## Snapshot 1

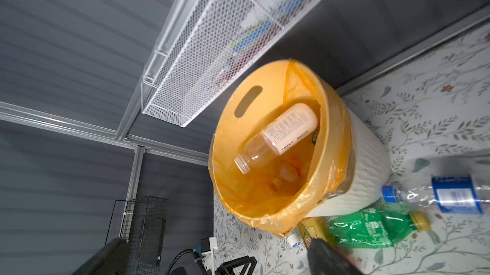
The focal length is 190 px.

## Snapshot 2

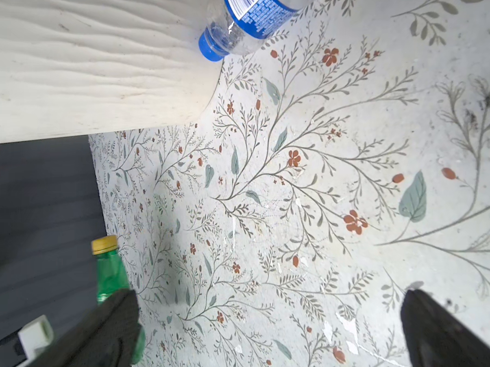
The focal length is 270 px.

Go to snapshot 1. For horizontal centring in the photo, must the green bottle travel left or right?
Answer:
left
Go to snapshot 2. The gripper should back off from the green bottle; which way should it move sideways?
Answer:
right
